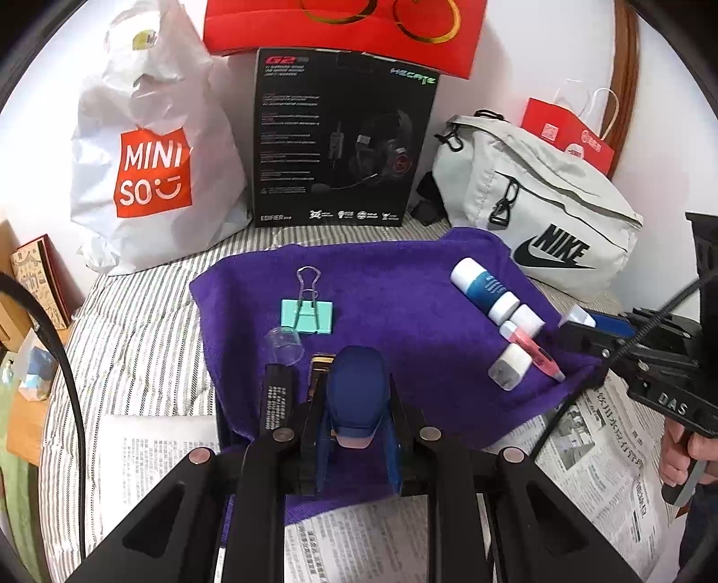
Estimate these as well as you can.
### how far is point (x=253, y=307) from point (x=216, y=256) in real life
No need to be exact. Use a full sentence.
The real-world distance between point (x=216, y=256) and point (x=253, y=307) is approximately 114 millimetres.

### Am I right that point (x=434, y=209) is closer to the camera than point (x=158, y=229), or not? Write 1 for yes and 0 for no.
0

### Tell me whether point (x=485, y=384) is closer to the camera than point (x=216, y=256). Write 1 for yes and 0 for no.
1

### Check whether the distance from the camera to point (x=253, y=307) is below 100 millimetres. Write 1 for yes and 0 for no.
0

### Point (x=502, y=267): more than 100 millimetres from the lens or not? Write 1 for yes and 0 for no.
1

### Estimate how far point (x=391, y=245) lies from point (x=502, y=267) in the physical scene. No need to be exact. Use a full sentence.
Measured point to point, point (x=502, y=267) and point (x=391, y=245) are 150 millimetres apart.

### Can you tell how far point (x=391, y=245) is from the camera? No need to be exact. Use a full sentence.
Measured from the camera, point (x=391, y=245) is 281 millimetres away.

### Point (x=434, y=209) and point (x=158, y=229): distance? No need to be exact. Use a full sentence.
Point (x=158, y=229) lies at a distance from point (x=434, y=209) of about 385 millimetres.

